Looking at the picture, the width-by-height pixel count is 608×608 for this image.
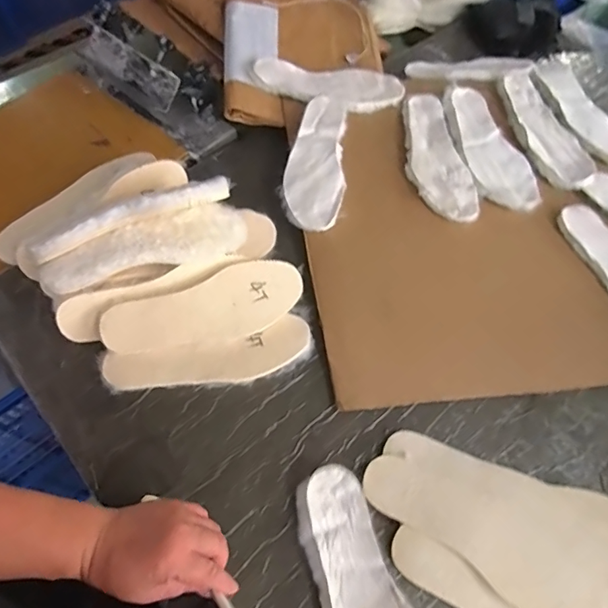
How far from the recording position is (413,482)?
20.33 inches

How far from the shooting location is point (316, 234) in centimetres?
67.5

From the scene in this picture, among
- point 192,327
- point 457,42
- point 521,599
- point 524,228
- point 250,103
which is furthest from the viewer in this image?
point 457,42

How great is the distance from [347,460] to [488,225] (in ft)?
1.323

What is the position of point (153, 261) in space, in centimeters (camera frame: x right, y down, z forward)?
(-19.1, -5.4, 58.3)

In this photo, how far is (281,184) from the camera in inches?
27.96

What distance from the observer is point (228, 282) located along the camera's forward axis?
23.49 inches

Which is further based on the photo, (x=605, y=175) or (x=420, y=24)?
(x=420, y=24)

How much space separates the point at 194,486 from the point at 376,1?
968 millimetres

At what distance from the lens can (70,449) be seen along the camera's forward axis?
0.542 metres

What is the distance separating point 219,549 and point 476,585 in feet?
0.888

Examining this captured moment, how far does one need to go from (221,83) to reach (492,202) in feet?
1.613

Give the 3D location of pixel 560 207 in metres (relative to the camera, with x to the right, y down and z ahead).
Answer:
(0.399, -0.150, 0.713)

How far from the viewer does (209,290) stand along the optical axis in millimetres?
592

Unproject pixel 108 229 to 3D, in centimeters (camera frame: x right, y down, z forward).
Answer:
(-24.9, -9.4, 58.5)

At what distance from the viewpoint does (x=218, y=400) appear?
22.49 inches

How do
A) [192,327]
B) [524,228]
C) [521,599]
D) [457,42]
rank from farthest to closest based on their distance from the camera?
[457,42]
[524,228]
[192,327]
[521,599]

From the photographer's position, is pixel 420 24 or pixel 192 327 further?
pixel 420 24

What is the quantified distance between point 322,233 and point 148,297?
26.1cm

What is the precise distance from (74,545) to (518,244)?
650mm

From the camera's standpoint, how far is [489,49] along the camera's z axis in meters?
0.930

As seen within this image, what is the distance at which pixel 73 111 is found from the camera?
0.843 m

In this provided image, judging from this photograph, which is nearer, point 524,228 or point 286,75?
point 524,228
